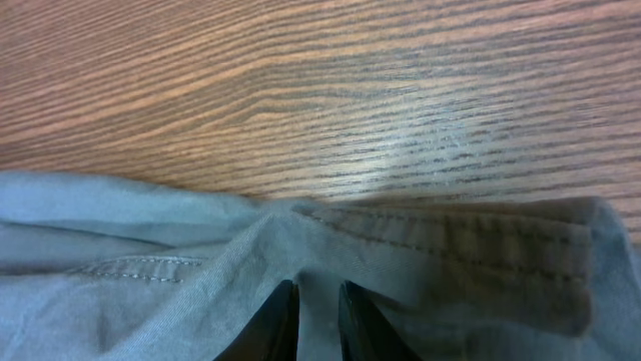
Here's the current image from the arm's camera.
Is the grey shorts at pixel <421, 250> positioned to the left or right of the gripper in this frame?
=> Should be right.
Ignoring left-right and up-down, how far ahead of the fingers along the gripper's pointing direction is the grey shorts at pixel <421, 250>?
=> Around 0.02 m forward.
